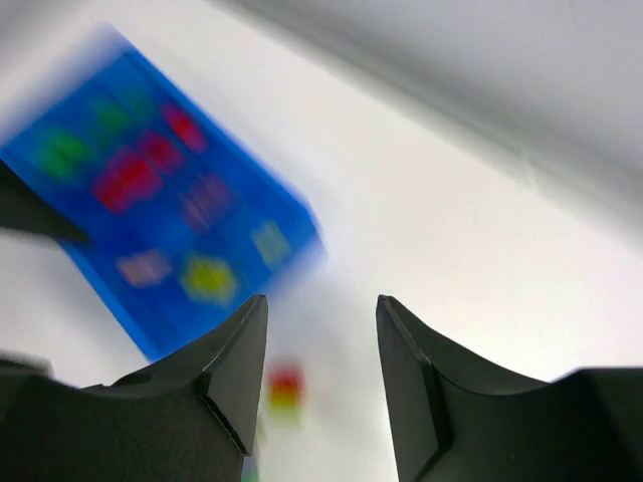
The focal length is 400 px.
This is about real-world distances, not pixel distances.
From point (x=353, y=125) to point (x=121, y=129) it is 28.8 centimeters.
From the viewpoint of this photo, point (x=335, y=281) is 44.1 centimeters away.
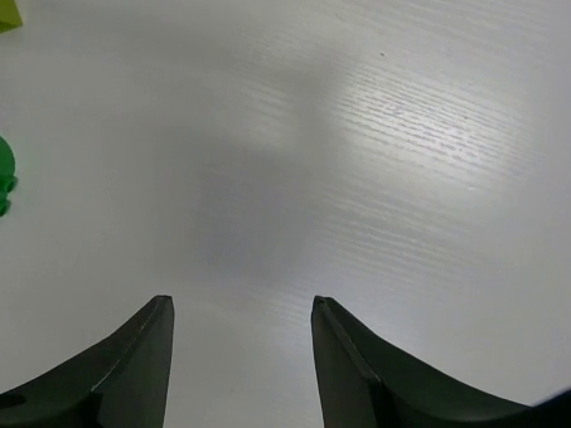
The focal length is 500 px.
From point (x=100, y=33) to point (x=280, y=335) it is 20.1 centimeters.
From the viewpoint of this photo, point (x=100, y=33) is 26.6 centimeters away.
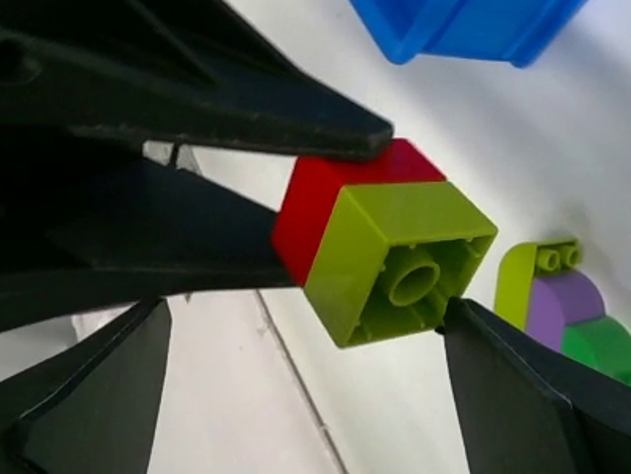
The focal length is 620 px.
From point (x=192, y=201) to point (x=366, y=327) it is 6.4 centimeters.
From the viewpoint of this photo, point (x=249, y=304) is 57.3 centimeters away.
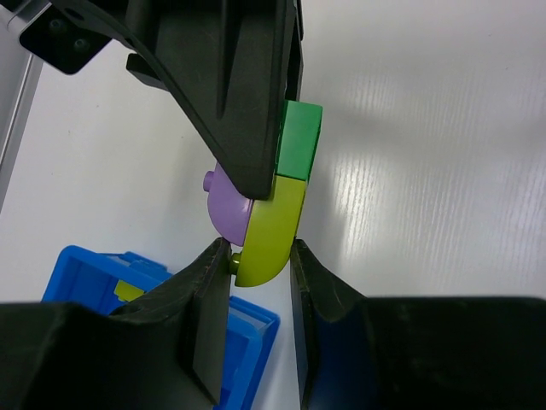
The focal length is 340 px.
From point (x=297, y=167) to point (x=496, y=149) it is 25.9 centimeters.
From the viewpoint of this photo, point (x=467, y=235) is 29.6 centimeters away.
